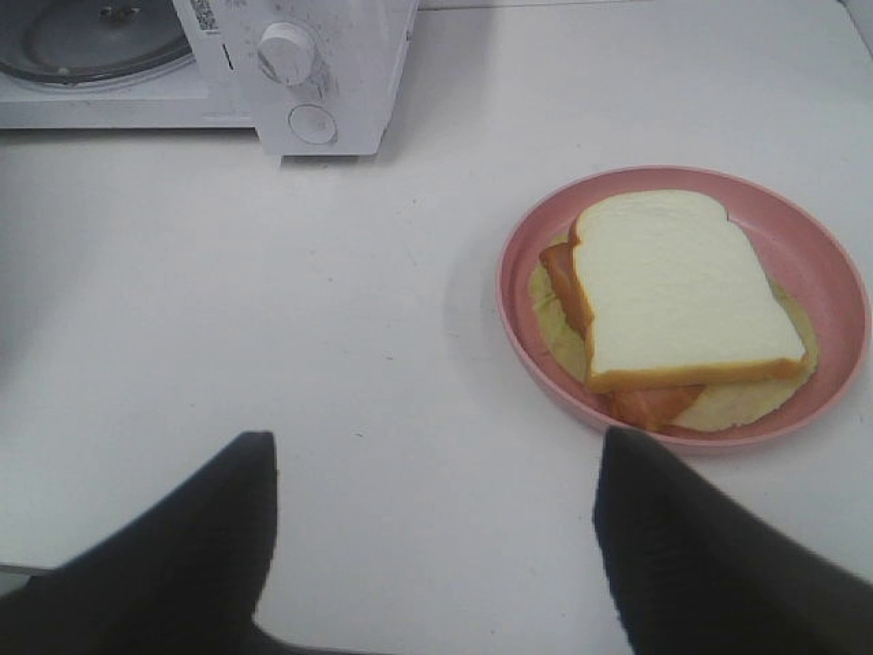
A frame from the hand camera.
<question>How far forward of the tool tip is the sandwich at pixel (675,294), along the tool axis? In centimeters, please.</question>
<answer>24.8</answer>
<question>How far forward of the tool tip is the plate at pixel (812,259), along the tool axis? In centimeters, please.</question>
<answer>29.7</answer>
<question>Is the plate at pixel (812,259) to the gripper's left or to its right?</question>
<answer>right</answer>
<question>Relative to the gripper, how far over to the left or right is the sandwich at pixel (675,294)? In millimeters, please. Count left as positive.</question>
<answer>-136</answer>
